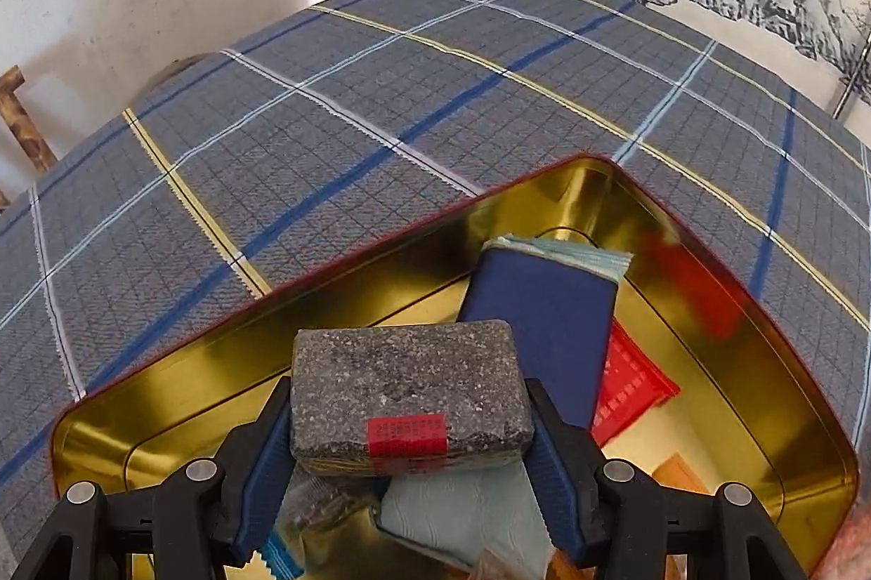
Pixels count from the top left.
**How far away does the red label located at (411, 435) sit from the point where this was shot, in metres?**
~0.095 metres

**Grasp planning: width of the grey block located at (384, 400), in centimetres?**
~3.7 centimetres

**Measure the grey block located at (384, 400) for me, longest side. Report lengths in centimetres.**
~5.7 centimetres

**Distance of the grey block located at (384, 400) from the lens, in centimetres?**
~10.0 centimetres

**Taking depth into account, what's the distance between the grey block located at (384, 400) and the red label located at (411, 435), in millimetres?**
~11 millimetres

